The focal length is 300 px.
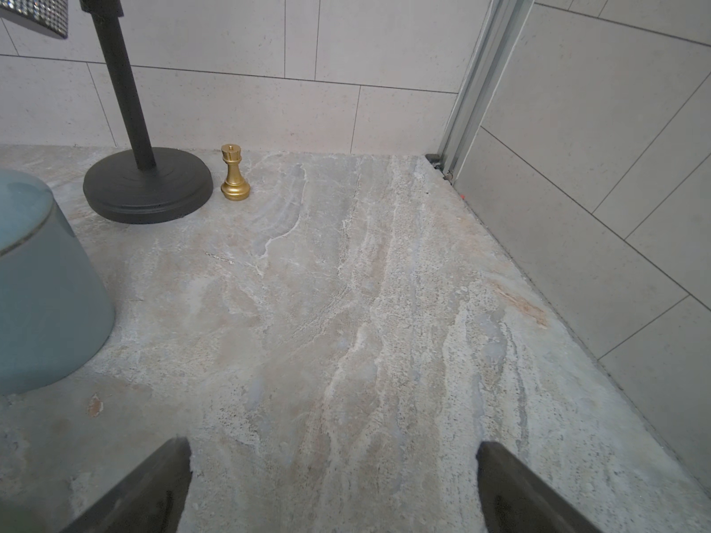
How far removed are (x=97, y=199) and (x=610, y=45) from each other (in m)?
0.477

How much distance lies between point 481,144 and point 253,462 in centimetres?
44.7

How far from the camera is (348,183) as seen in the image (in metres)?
0.367

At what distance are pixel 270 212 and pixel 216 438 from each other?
20.3cm

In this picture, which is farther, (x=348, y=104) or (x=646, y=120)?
(x=348, y=104)

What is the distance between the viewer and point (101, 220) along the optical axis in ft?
0.842

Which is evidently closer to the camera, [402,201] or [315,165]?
[402,201]

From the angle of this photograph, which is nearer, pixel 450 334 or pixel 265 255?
pixel 450 334

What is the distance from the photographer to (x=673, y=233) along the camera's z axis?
0.253m

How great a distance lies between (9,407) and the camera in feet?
0.481

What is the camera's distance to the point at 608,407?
0.214m

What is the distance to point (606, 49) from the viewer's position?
0.972 ft

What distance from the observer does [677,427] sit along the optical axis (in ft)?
0.823

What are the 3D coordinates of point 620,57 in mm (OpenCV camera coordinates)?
(227, -168, 286)

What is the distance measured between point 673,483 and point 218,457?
0.264 m

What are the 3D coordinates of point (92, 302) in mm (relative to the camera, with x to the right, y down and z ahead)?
(-160, 20, 168)

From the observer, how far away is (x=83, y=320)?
160mm
